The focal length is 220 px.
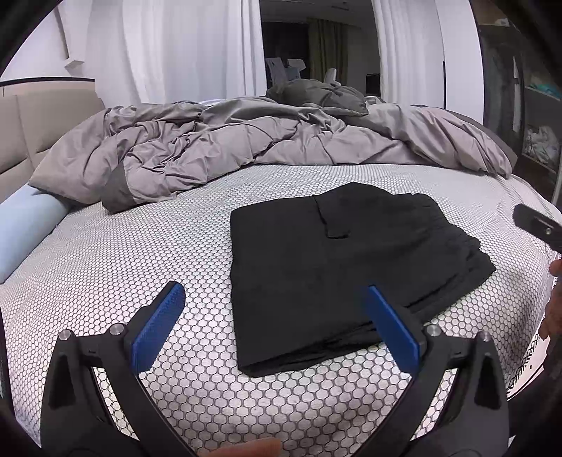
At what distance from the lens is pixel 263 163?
0.77 m

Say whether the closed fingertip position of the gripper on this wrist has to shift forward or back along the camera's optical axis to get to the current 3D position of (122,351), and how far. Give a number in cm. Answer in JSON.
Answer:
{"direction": "back", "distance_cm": 7.6}

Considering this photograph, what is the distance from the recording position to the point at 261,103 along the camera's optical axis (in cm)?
77.2

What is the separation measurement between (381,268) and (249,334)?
0.17m

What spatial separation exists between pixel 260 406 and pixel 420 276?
222mm

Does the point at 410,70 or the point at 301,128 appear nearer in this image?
the point at 301,128

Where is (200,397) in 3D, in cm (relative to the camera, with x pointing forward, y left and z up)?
(14.2, 6.8, -16.1)

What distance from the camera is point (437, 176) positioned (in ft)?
1.78

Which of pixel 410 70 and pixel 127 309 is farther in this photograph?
pixel 410 70

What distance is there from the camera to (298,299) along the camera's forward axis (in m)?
0.22

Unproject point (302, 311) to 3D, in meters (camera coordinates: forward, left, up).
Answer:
(0.204, -0.028, -0.090)

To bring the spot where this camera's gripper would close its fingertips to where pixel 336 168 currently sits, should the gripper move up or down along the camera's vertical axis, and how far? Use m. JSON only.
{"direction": "up", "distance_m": 0.208}

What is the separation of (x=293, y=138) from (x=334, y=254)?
60.8cm

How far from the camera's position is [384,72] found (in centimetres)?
168.8

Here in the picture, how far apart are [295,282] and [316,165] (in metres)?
0.56

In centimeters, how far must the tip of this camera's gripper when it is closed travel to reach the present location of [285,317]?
9.2

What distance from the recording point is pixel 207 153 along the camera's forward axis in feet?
2.29

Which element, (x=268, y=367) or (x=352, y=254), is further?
(x=352, y=254)

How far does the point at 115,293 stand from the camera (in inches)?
9.96

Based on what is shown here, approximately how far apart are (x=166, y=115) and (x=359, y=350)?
1025 millimetres

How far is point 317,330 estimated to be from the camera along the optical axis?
181 millimetres

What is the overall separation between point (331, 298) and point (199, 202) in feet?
1.40

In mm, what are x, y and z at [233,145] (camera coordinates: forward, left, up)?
(721, 144, 270)

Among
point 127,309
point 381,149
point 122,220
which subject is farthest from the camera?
point 381,149

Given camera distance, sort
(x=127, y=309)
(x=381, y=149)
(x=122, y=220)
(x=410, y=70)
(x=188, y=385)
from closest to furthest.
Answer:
(x=188, y=385)
(x=127, y=309)
(x=122, y=220)
(x=381, y=149)
(x=410, y=70)

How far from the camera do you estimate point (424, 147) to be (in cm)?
61.5

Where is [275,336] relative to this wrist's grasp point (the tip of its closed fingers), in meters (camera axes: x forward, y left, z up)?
(0.051, -0.002, -0.071)
